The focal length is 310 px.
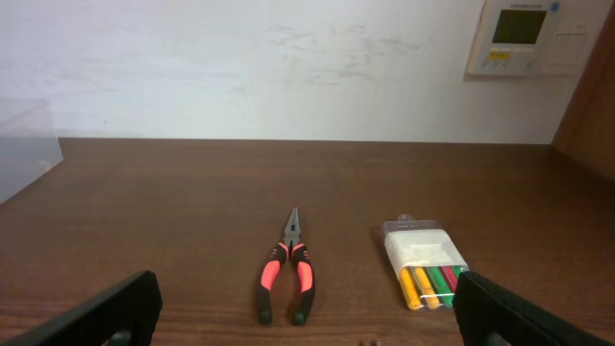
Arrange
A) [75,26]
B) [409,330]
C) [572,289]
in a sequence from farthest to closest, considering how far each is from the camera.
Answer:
[75,26] > [572,289] > [409,330]

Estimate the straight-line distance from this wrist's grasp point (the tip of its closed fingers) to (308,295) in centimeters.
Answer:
20.4

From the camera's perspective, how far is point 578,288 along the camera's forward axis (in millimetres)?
321

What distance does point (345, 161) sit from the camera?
0.559 metres

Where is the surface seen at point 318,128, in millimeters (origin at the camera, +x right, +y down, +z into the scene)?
(28, -88, 626)

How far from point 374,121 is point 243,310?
454 millimetres

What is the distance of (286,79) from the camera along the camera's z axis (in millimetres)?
578

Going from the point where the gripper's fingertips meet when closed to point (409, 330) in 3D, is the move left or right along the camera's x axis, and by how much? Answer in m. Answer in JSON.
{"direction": "right", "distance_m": 0.093}

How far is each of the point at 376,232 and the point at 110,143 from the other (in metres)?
0.518

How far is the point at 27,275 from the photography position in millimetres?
311

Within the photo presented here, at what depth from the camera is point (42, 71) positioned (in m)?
0.549

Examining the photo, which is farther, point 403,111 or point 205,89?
point 403,111

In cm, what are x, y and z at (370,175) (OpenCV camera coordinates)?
(10.9, 0.5, 51.9)

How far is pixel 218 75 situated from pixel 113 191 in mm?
266

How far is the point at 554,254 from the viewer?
365 millimetres

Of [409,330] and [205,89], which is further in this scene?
[205,89]

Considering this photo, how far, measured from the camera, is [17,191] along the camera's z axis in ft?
1.438

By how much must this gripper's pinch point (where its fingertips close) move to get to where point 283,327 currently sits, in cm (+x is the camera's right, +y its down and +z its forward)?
(-1.8, 10.1, 17.7)

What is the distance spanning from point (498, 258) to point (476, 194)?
0.463ft

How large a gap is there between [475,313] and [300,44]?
0.540 m

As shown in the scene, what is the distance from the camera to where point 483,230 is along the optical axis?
1.312 ft

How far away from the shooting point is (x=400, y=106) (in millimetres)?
612

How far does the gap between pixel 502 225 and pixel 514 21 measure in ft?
1.222

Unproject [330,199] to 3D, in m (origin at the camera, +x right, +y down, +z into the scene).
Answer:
(0.037, 0.039, 0.450)

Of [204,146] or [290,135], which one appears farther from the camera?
[290,135]

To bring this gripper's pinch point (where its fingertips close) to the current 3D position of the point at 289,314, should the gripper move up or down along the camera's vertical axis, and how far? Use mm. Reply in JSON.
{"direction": "down", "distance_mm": 95}

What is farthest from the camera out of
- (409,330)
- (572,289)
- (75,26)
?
(75,26)
